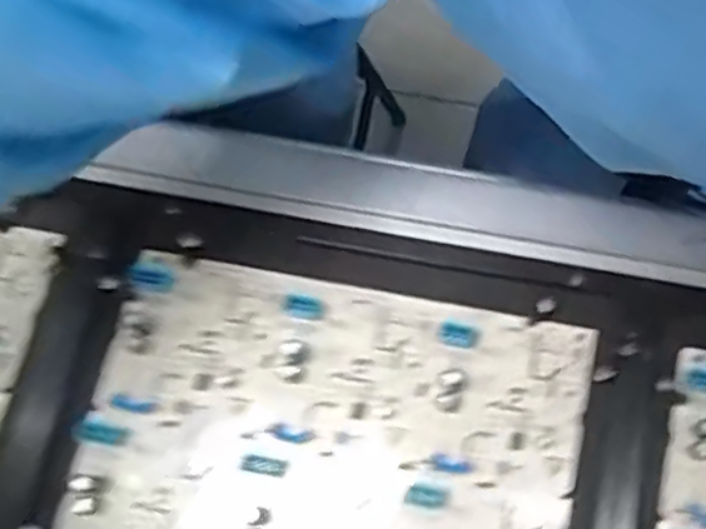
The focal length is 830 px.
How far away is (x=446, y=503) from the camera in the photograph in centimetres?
44.3

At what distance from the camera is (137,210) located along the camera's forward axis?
520 millimetres

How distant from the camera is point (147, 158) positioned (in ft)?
1.683

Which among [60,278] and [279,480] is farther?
[60,278]

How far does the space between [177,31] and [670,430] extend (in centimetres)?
31.8

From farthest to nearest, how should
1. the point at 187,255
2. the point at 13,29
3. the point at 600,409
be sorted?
the point at 187,255, the point at 600,409, the point at 13,29

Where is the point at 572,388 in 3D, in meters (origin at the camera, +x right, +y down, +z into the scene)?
(0.124, 0.070, 0.451)

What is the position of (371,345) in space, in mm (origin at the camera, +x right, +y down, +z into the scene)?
(12, 47, 479)

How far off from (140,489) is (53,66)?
0.815 feet

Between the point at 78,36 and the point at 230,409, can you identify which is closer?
the point at 78,36

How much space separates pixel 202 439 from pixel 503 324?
17.9cm

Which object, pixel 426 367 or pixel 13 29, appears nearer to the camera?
pixel 13 29

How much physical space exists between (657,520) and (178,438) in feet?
0.873

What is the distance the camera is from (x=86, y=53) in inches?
12.26

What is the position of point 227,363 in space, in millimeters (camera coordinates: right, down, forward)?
(-69, 57, 486)

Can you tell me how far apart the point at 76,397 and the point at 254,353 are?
10.0 cm

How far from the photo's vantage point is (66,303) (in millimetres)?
508

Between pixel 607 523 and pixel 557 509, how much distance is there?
0.028m

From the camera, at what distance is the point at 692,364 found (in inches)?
17.33

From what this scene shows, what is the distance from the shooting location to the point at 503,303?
0.477m

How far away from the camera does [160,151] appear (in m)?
0.515

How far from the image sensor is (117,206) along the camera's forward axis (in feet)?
1.709

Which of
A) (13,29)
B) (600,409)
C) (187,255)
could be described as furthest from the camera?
(187,255)
